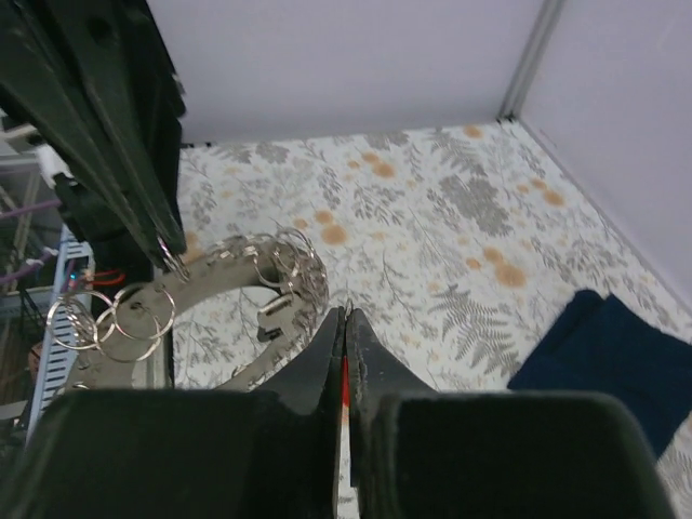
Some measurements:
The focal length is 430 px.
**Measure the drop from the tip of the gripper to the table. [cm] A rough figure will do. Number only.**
34

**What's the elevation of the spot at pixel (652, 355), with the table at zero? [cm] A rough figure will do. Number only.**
4

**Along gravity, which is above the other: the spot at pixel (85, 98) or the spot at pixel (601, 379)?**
spot at pixel (85, 98)

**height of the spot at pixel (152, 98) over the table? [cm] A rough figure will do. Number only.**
36

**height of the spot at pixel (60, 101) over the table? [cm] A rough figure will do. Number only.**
38

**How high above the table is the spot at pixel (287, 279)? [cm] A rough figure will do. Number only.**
31

